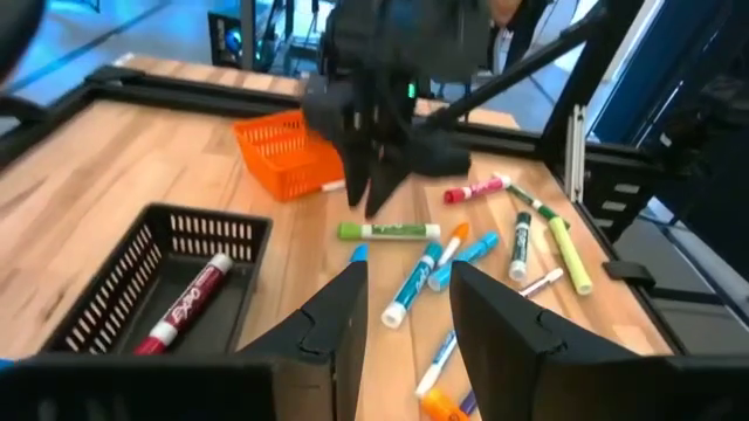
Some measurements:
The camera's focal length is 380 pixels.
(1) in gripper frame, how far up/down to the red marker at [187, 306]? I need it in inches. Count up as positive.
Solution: -4.7
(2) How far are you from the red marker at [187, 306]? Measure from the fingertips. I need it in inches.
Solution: 10.3
